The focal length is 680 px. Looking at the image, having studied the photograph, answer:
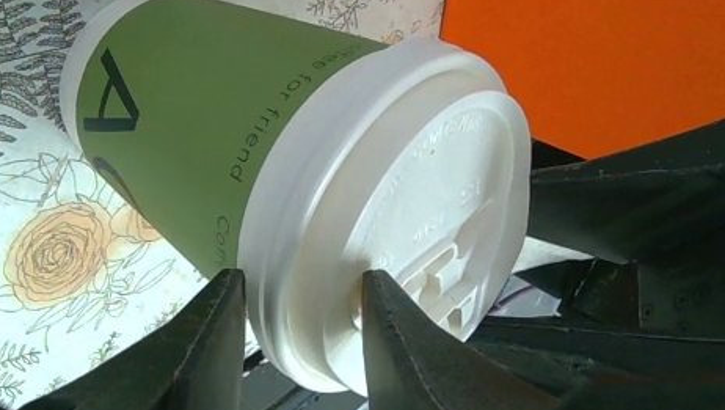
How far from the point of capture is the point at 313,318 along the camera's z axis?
14.0cm

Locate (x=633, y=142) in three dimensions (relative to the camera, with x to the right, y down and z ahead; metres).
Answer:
(0.127, -0.030, 0.327)

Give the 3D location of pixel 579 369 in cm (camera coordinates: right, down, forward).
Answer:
(5.6, 4.3, 18.1)

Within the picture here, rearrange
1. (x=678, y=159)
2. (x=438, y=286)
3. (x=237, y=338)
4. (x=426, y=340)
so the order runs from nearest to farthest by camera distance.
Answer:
(x=426, y=340)
(x=237, y=338)
(x=438, y=286)
(x=678, y=159)

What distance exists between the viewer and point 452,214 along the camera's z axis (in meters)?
0.162

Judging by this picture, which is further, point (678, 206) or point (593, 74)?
point (593, 74)

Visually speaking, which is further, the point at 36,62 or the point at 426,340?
the point at 36,62

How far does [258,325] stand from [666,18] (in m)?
0.242

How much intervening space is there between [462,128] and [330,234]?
0.127 feet

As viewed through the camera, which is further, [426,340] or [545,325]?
[545,325]

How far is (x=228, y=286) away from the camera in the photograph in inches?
5.01

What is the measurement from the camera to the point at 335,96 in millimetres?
139

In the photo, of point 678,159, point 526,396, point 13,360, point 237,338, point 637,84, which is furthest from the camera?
point 637,84

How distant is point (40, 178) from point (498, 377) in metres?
0.171

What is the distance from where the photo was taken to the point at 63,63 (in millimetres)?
195

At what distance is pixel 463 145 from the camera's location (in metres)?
0.152

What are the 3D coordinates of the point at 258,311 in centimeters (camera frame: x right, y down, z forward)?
(-2.2, 2.2, 14.1)

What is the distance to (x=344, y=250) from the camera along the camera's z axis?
0.134 meters

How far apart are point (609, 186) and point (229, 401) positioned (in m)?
0.129

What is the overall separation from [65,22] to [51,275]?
3.47 inches

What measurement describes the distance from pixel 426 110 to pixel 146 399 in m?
0.083

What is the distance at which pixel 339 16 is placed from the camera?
0.290 m

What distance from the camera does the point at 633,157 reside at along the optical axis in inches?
7.85
